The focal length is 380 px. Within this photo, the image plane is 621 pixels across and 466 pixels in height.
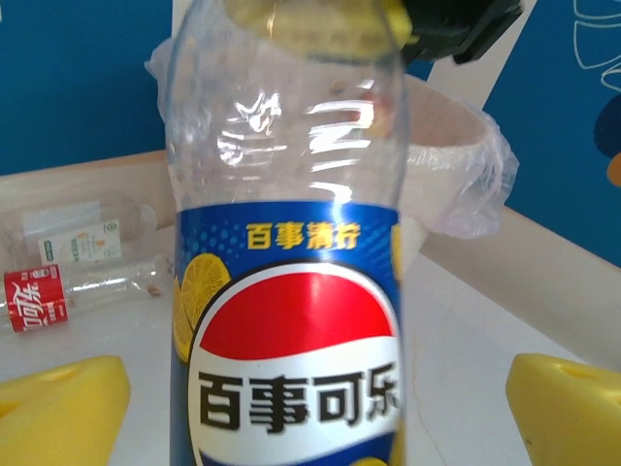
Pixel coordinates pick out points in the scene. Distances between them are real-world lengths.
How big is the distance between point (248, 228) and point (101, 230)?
0.444 m

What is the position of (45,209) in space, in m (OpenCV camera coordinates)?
(-0.302, -0.026, 0.428)

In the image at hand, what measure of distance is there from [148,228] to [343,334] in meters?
0.486

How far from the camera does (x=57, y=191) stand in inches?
17.24

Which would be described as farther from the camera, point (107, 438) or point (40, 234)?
point (40, 234)

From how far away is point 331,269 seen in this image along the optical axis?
3.00 inches

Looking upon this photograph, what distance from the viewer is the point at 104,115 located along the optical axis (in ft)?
1.410

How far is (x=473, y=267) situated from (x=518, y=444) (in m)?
0.348

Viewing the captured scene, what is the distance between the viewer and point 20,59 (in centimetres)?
34.8

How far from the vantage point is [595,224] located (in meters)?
0.573

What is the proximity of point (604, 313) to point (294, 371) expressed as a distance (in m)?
0.712

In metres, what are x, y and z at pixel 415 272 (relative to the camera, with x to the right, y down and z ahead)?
(0.176, 0.067, 0.644)

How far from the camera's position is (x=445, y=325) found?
0.555 metres

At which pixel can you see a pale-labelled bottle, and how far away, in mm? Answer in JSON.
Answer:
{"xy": [78, 233], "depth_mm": 432}

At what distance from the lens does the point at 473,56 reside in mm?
156

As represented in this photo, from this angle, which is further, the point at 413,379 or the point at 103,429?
the point at 413,379

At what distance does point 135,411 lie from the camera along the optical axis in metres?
0.357

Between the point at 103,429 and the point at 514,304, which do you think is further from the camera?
the point at 514,304

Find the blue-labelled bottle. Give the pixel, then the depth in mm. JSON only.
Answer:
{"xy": [291, 320], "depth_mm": 74}

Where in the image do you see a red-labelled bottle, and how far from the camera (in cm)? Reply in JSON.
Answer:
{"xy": [39, 295], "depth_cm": 36.9}

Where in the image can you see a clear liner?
[475, 165]
